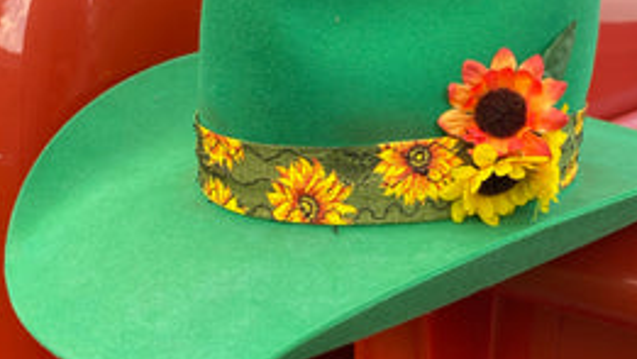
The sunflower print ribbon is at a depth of 771 mm.
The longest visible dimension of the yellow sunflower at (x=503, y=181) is 54 mm.
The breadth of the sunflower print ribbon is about 38 mm.
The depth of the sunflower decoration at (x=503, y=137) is 745 mm.
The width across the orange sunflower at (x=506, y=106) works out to 55 mm.
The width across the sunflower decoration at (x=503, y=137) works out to 57 mm.
